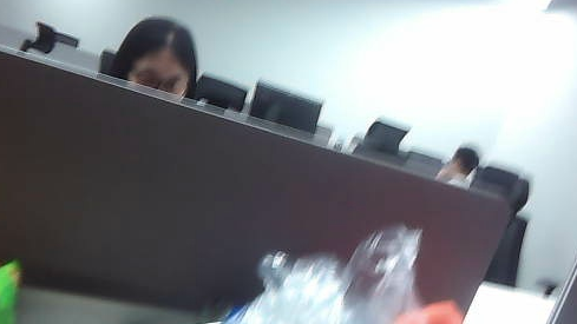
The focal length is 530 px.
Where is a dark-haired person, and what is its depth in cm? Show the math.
Position in the image: (157, 55)
Endpoints: (121, 41), (197, 64)
Size in pixels = sqrt((197 - 121)^2 + (64 - 41)^2) = 79 px
True size: about 19.8 cm
Depth = focal length * true size / size in pixels = 530 * 19.8 / 79 = 132.8 cm
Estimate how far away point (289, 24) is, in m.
4.321
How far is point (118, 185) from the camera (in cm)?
73.9
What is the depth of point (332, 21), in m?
4.330
